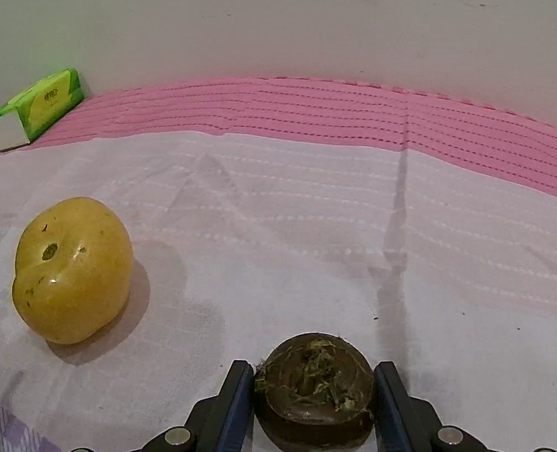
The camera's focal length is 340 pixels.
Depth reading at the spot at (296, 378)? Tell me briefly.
It's about 3.8 inches away.

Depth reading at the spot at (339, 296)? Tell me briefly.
It's about 5.7 inches away.

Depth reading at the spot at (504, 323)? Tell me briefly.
It's about 4.9 inches away.

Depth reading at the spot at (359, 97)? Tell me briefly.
It's about 12.5 inches away.

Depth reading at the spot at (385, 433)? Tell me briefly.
It's about 3.3 inches away.

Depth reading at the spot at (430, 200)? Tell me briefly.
It's about 7.6 inches away.

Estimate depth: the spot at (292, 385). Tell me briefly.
Looks like 3.8 inches.

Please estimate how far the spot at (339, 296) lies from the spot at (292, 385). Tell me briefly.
approx 2.2 inches

